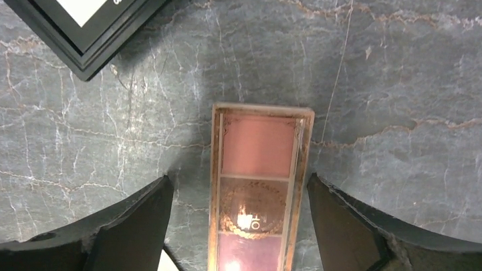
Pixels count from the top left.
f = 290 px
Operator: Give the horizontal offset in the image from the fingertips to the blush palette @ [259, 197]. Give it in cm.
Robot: 1.1 right
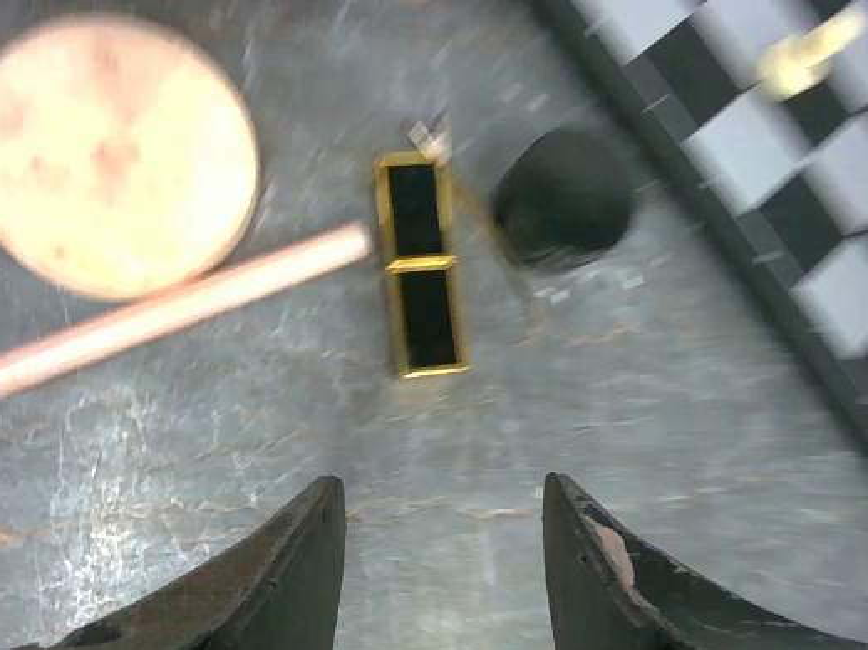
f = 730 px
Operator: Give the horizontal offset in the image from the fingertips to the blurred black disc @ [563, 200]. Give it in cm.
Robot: 4.1 right
